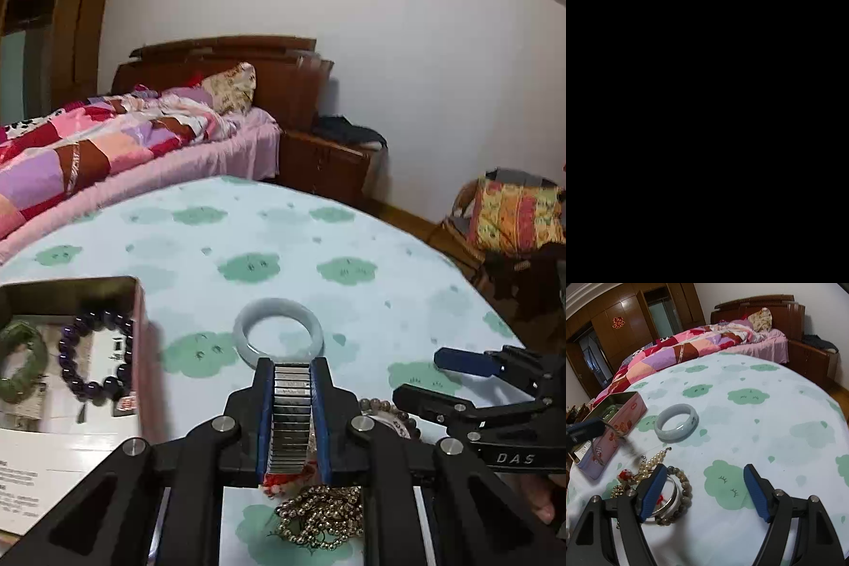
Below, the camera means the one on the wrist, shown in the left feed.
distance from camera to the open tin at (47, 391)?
Approximately 0.157m.

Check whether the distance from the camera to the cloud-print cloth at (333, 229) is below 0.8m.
Yes.

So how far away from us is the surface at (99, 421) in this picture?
Approximately 0.154m.

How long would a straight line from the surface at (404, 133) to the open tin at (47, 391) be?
Approximately 1.927m.

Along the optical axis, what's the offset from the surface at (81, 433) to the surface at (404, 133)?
Approximately 1.385m.

